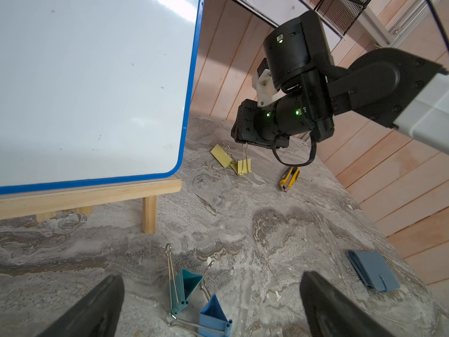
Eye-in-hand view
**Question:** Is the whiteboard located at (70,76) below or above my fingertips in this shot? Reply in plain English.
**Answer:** In the shot, the whiteboard located at (70,76) is above the fingertips.

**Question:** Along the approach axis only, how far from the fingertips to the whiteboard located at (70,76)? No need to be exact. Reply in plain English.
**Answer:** The axial distance from the jaws to the whiteboard located at (70,76) is 9 centimeters.

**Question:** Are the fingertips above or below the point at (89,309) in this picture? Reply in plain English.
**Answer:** In the picture, the fingertips are above the point at (89,309).

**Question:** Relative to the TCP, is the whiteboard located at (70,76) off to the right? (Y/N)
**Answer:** N

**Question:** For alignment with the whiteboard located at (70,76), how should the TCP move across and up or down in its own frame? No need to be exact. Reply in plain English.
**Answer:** The sideways and vertical offset from the gripper's axis to the whiteboard located at (70,76) is 10 centimeters left and 8 centimeters up.

